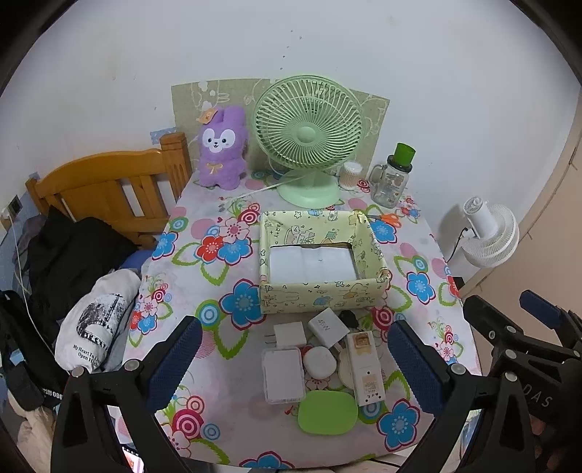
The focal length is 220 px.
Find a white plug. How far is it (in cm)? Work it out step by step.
Pixel: (289, 334)
Edges: (275, 337), (305, 333)
Size in the image = √((305 − 275)² + (337 − 333)²) = 30 px
Real size ≈ 4.6 cm
Depth = focal length × real size / size in the image = 220 × 4.6 / 30 = 33.7 cm
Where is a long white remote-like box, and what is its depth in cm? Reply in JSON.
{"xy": [366, 368], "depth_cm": 29.8}
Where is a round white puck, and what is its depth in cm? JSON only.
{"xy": [320, 362], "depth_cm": 31.1}
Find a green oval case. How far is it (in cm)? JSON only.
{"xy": [327, 412], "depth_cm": 27.1}
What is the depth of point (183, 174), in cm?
58.3
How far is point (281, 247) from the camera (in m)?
0.453
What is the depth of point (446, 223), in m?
0.849
